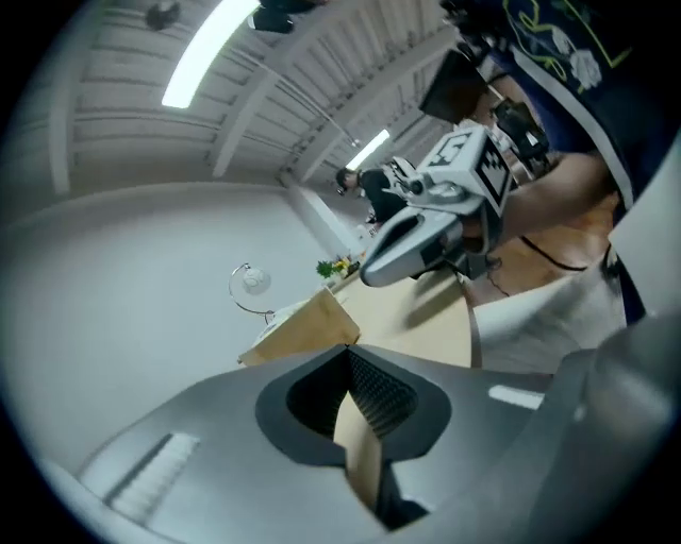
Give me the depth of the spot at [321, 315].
About 189 millimeters from the camera.
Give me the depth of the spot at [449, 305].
Depth: 137 millimeters.
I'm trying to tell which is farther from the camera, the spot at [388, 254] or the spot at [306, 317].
That would be the spot at [306, 317].
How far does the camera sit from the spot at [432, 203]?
136 millimeters.
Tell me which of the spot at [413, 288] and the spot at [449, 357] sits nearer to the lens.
The spot at [449, 357] is closer to the camera.
